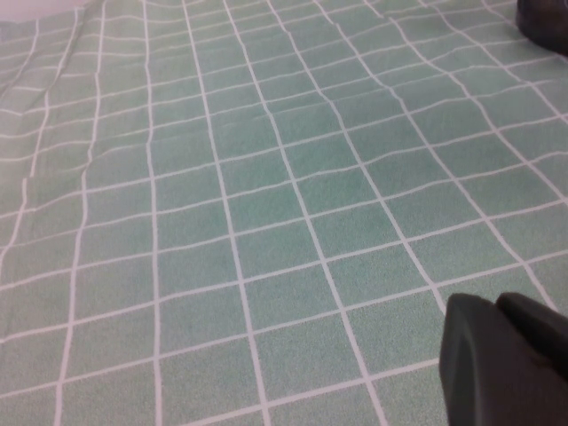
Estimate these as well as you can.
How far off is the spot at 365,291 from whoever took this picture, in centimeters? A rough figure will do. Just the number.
28
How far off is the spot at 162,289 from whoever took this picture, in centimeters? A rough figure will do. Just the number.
30
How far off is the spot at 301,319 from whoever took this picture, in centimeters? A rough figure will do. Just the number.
27
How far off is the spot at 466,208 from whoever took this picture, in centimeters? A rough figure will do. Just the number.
31
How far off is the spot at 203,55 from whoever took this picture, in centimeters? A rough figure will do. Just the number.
52
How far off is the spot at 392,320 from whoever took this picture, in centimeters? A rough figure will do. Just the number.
26
